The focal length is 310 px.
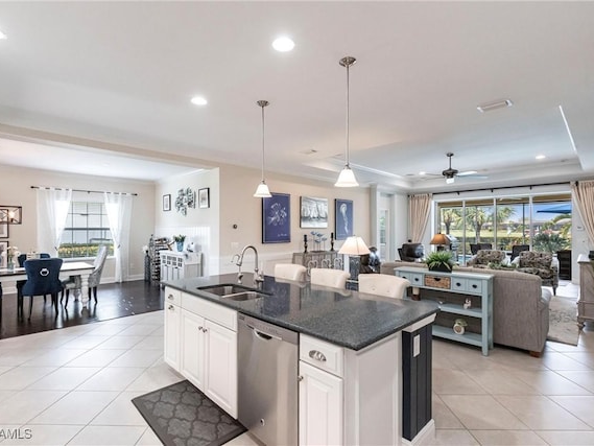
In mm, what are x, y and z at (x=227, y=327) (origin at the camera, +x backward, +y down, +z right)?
(-2272, 757, -506)

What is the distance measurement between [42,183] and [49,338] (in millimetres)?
4616

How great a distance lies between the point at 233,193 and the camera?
582cm

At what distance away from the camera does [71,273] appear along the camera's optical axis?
5114mm

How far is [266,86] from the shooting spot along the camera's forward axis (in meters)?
2.86

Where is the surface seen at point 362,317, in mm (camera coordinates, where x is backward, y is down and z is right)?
(-1936, 578, 404)

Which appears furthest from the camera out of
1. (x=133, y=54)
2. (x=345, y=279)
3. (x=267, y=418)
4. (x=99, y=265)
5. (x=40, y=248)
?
(x=40, y=248)

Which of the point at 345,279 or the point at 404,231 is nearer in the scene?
the point at 345,279

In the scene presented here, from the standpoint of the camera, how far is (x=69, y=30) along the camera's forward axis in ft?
6.63

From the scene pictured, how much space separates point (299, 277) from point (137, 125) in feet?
8.98

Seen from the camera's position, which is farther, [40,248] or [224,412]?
[40,248]

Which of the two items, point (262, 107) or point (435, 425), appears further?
point (262, 107)

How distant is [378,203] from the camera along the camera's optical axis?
351 inches

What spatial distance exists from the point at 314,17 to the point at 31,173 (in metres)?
7.65

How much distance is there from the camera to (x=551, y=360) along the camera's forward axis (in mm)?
3361

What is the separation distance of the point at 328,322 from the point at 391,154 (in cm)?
459

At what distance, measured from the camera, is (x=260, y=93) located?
9.88 feet

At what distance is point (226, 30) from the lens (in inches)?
80.3

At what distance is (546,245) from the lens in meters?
8.31

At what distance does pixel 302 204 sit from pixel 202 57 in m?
4.80

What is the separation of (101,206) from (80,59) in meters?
6.52

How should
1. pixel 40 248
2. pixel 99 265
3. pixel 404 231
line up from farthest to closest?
pixel 404 231
pixel 40 248
pixel 99 265

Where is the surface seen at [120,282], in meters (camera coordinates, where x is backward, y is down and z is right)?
(-7.84, 1.49, -4.43)
